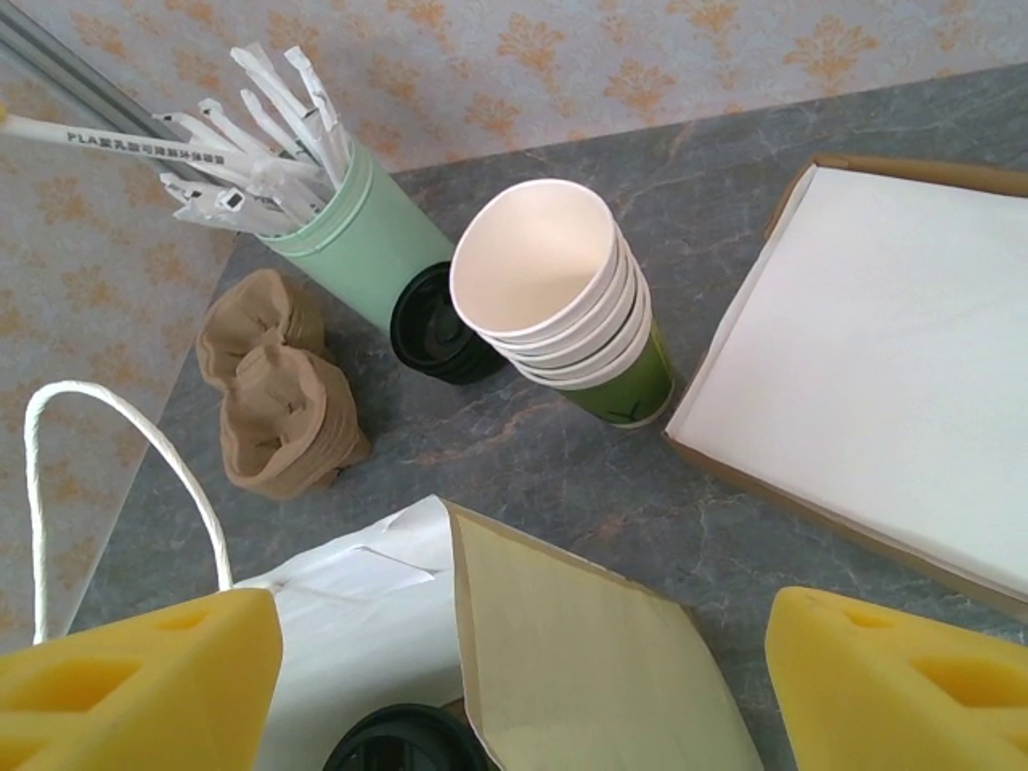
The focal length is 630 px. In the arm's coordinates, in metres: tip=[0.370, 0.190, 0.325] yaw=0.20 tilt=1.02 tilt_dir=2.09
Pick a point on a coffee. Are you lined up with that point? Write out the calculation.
Coffee: pixel (402, 746)
Spot straight below the gripper: (783, 686)
Error right in the image ≈ -0.153 m
Error up in the image ≈ -0.025 m
Image right, in the arm's axes = (cos(yaw), sin(yaw)) = (cos(0.20), sin(0.20)) = (0.980, 0.199)
Image up, in the arm's axes = (-sin(yaw), cos(yaw)) = (-0.199, 0.980)
Move = error right × image right + error up × image up = -0.153 × (0.980, 0.199) + (-0.025) × (-0.199, 0.980) = (-0.145, -0.055) m
New position = tip + move = (0.370, 0.190) + (-0.145, -0.055) = (0.225, 0.135) m
Distance to move = √((-0.145)² + (-0.055)²) = 0.155 m
Lined up (within 0.02 m)? 0.155 ≥ 0.02, so no
